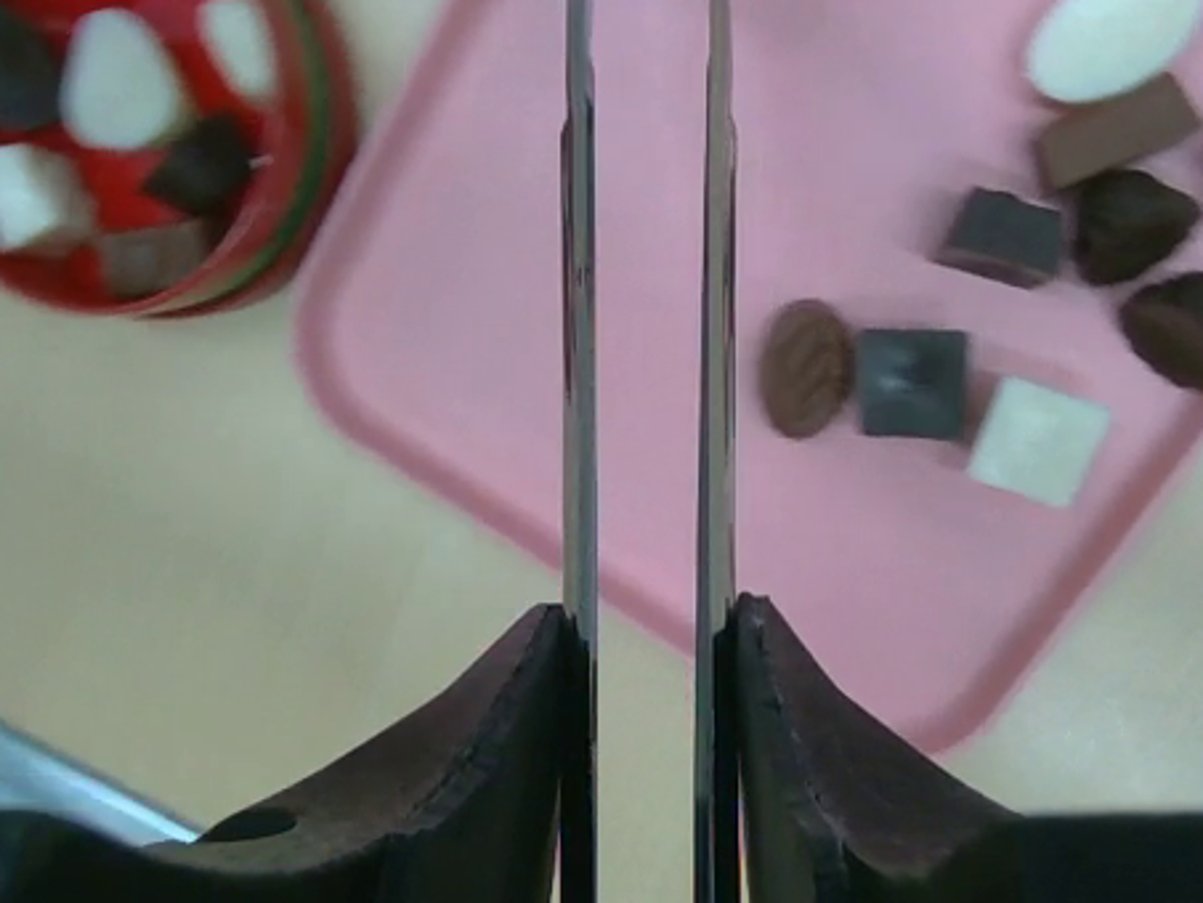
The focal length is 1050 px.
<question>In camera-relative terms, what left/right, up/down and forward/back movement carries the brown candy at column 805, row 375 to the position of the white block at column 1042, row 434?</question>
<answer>2.2 inches to the right; 0.6 inches down; 0.3 inches back</answer>
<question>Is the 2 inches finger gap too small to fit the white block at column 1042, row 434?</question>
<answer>Nope</answer>
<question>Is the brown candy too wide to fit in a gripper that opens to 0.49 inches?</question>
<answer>Yep</answer>
